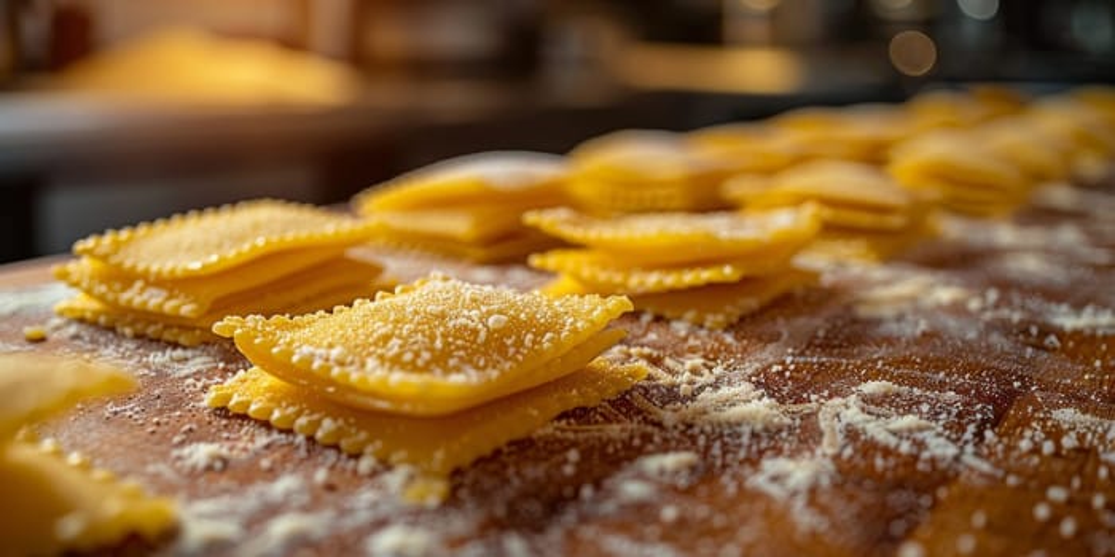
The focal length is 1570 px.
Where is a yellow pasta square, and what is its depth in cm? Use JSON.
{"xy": [421, 433], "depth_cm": 24.6}
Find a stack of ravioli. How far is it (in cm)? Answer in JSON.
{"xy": [427, 371], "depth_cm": 24.7}
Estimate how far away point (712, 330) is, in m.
0.316
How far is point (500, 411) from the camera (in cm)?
25.4
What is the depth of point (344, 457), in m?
0.243
